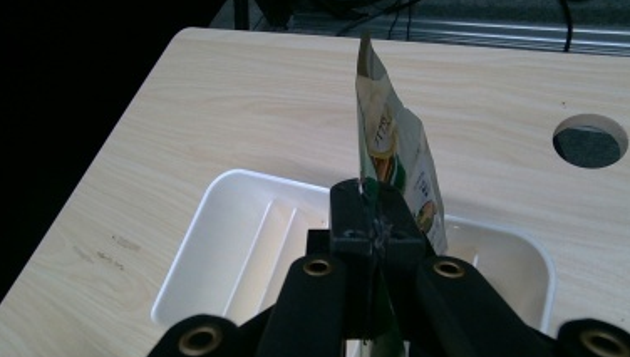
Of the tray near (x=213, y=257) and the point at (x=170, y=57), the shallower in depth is the tray near (x=213, y=257).
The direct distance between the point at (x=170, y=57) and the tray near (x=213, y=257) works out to 0.373 meters.
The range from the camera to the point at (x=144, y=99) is 0.520 meters.
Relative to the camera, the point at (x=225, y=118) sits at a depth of 0.443 meters.
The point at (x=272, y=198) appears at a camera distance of 0.292 meters.
